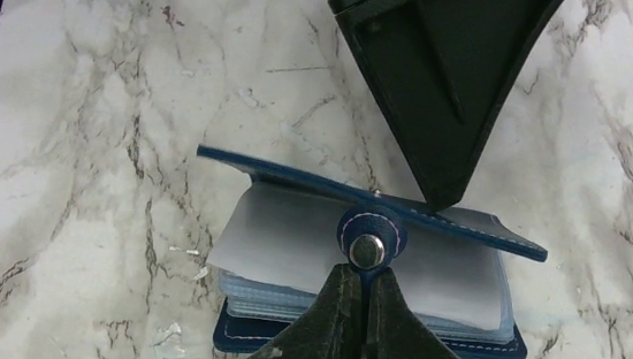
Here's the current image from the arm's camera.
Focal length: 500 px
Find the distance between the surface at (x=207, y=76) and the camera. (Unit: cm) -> Around 24.3 centimeters.
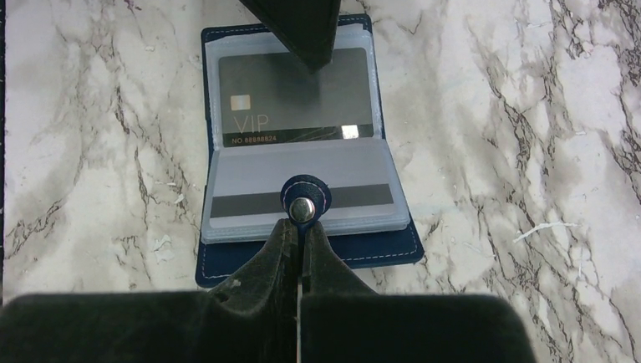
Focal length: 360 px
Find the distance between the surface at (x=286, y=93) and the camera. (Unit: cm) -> Around 20.6 centimeters.
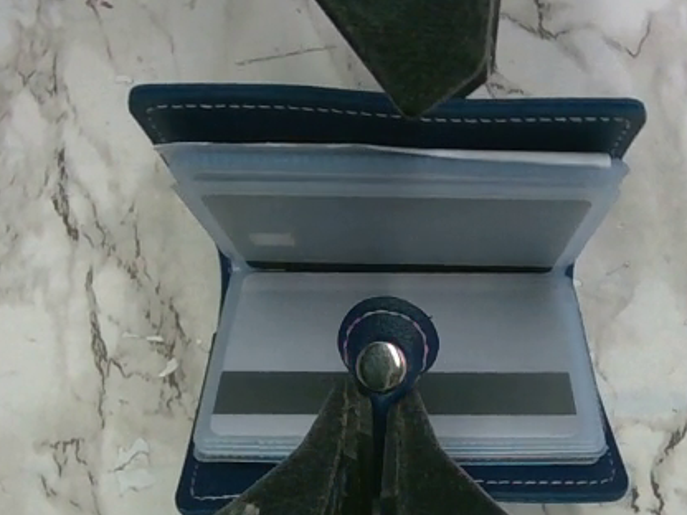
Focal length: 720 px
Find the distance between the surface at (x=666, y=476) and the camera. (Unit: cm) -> Around 18.9 centimeters.
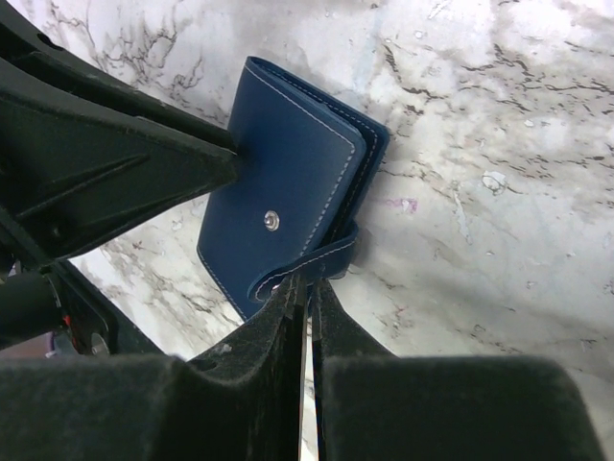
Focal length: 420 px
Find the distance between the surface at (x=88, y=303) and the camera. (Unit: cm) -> Around 37.3 centimeters.
